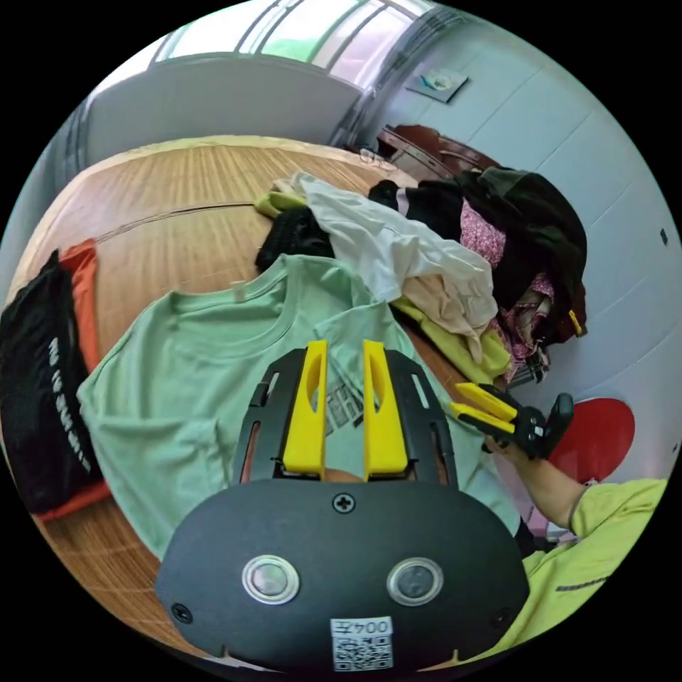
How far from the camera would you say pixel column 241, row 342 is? 22.3 centimetres from the camera.
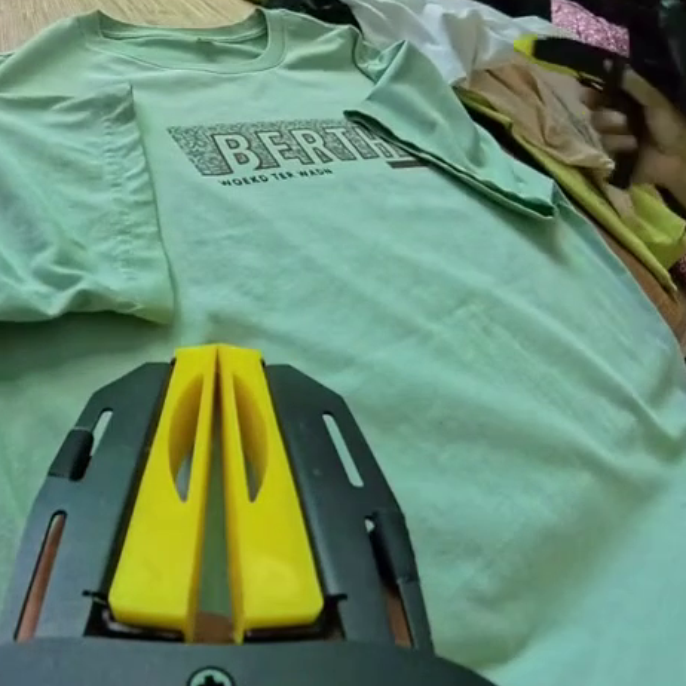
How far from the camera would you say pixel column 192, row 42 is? 30.6 centimetres from the camera.
